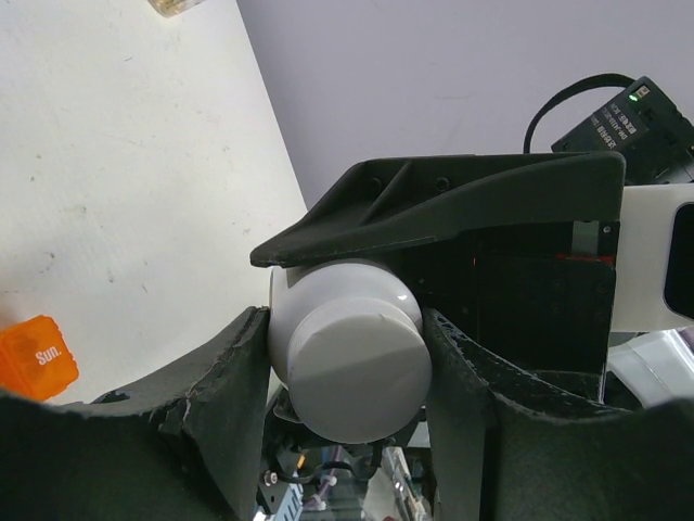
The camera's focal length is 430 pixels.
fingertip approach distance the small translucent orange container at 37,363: 1.3 centimeters.
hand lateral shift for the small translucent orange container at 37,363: 15.6 centimeters left.
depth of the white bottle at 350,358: 11.1 centimeters.
